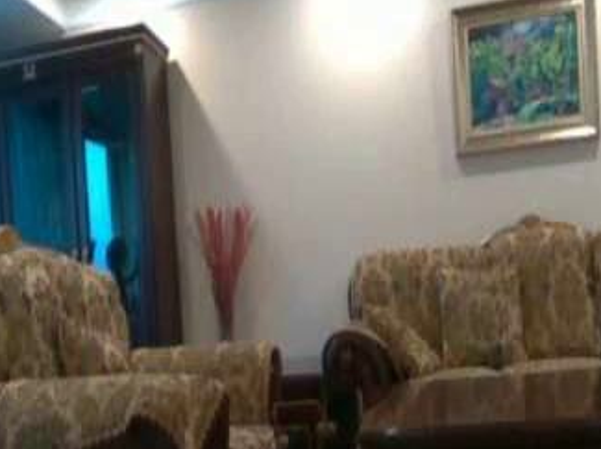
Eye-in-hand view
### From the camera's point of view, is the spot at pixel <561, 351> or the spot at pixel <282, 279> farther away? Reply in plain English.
The farther one is the spot at pixel <282, 279>.

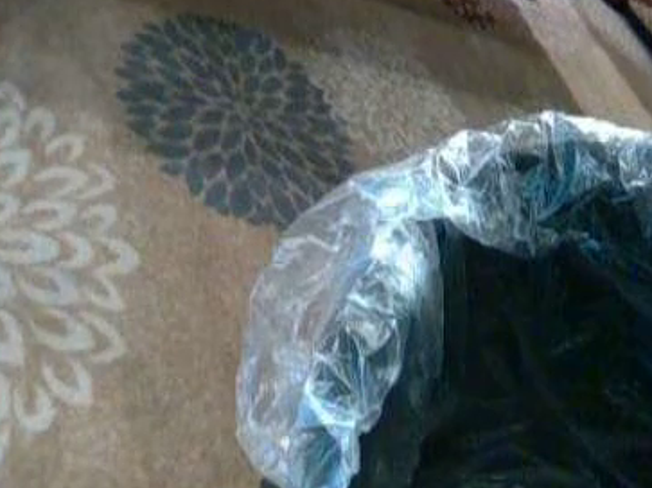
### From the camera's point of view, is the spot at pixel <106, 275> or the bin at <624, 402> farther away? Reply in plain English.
The farther one is the spot at pixel <106, 275>.

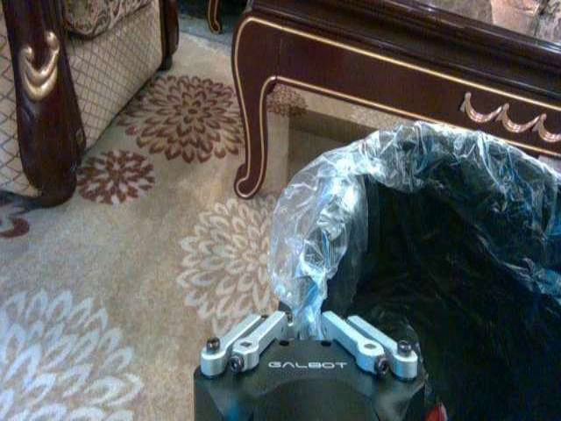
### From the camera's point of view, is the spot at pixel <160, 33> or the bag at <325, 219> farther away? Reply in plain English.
The farther one is the spot at pixel <160, 33>.

